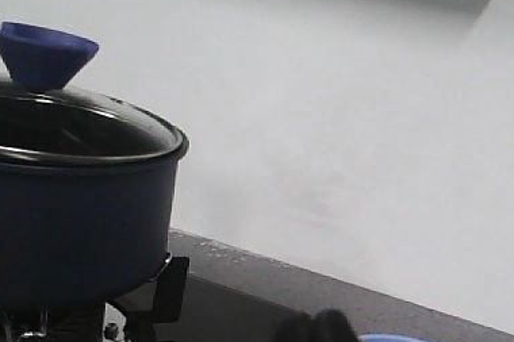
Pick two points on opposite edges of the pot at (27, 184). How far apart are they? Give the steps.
Actual size ≈ 15.0 cm
Edges: (33, 27), (33, 310)
Size in the image = 310 - 27 = 283 px
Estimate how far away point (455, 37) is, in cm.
55.4
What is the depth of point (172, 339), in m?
0.459
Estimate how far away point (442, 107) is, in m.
0.567
